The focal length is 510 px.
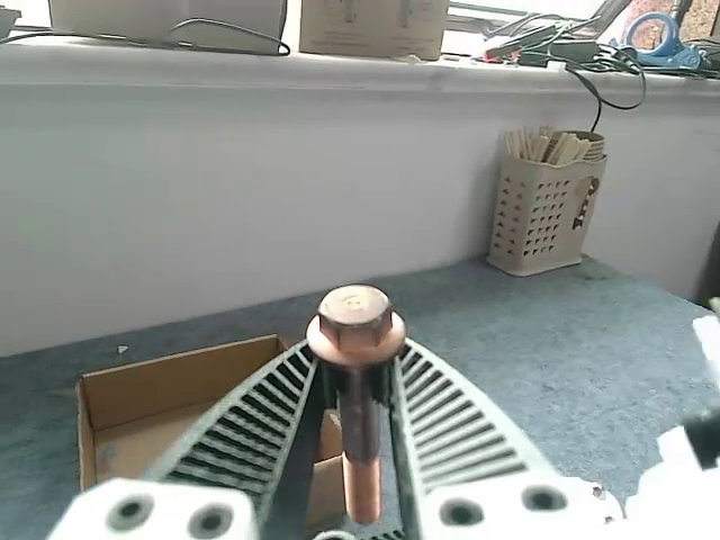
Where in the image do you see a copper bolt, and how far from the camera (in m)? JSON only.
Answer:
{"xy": [357, 394], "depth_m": 0.119}

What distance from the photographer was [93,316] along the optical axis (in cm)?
49.0

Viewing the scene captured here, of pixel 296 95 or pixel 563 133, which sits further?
pixel 563 133

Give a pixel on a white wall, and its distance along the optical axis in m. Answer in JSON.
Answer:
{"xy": [226, 181], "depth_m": 0.501}

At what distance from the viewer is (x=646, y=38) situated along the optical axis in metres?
0.87

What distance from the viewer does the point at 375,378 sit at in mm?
118

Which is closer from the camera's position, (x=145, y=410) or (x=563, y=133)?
(x=145, y=410)

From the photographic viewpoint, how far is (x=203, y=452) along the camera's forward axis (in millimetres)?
90

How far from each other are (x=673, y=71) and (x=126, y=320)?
85.1 cm

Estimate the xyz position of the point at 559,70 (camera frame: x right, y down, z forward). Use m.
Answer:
(0.247, -0.249, 0.632)

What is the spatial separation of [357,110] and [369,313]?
461 millimetres

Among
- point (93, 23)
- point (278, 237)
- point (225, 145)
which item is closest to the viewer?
point (93, 23)

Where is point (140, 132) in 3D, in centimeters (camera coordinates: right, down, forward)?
(-19.1, -12.0, 44.3)

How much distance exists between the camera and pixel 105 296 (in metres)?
0.49

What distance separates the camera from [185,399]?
0.40 m

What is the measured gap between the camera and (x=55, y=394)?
41.9 centimetres

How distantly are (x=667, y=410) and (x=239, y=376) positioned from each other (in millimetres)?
381

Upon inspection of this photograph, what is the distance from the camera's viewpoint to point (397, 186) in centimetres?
61.1

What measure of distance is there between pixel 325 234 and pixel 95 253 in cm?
23.7
